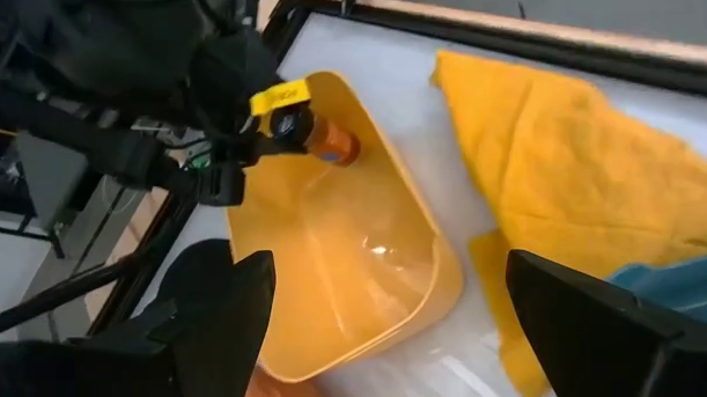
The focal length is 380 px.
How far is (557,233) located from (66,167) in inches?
45.57

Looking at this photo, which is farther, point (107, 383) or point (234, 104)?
point (234, 104)

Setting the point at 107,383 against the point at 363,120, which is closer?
the point at 107,383

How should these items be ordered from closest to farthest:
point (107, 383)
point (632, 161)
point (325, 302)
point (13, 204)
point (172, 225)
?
1. point (107, 383)
2. point (632, 161)
3. point (325, 302)
4. point (172, 225)
5. point (13, 204)

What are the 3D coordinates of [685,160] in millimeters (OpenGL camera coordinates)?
(233, 27, -258)

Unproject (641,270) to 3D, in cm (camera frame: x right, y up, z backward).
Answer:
(16.1, -4.0, -20.6)

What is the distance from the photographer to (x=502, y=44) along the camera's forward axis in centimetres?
40.5

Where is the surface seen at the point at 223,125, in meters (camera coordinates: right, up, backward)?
(-0.102, 0.057, -0.297)

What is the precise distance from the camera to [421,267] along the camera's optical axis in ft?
1.286

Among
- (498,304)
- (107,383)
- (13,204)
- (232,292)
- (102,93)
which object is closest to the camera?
(107,383)

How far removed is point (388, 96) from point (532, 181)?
0.240 meters

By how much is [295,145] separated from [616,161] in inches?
10.66

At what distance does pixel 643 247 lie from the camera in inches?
9.86

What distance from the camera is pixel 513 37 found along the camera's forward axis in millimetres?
403

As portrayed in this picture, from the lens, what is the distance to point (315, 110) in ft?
1.418

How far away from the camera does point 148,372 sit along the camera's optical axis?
5.3cm

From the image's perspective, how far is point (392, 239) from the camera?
0.422 meters

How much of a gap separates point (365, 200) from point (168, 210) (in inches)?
17.63

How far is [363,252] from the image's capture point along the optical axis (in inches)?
17.19

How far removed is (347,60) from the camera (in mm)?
558

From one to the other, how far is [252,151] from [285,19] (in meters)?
0.441

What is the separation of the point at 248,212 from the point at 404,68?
271mm

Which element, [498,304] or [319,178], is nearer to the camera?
[498,304]
